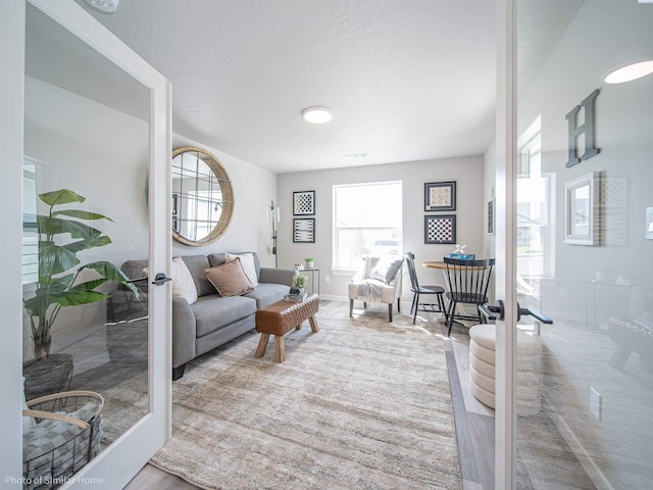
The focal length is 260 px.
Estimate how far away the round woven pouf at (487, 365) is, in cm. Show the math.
Edge pixels: (518, 328), (518, 415)
Physical span ≈ 33.8 cm
Span in the image = 415 - 328 = 87 px
Depth = focal length × physical span / span in the image = 260 × 33.8 / 87 = 101.0 cm
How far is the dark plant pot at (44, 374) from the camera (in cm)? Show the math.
Edge pixels: (22, 374), (72, 374)
Physical span ≈ 20.8 cm
Span in the image = 72 - 22 = 50 px
Depth = focal length × physical span / span in the image = 260 × 20.8 / 50 = 108.2 cm
